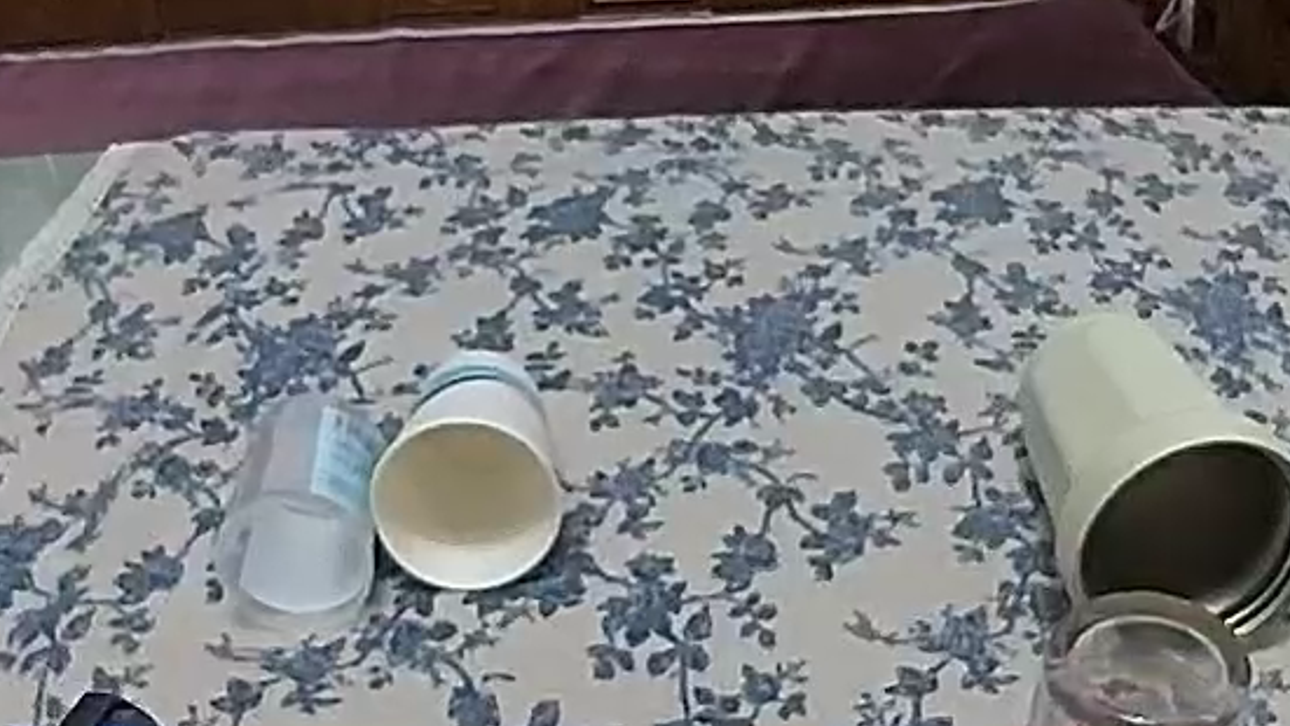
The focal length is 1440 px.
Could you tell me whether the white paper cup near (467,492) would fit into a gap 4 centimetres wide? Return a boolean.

false

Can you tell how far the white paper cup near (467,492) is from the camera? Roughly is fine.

I'd estimate 52 centimetres.

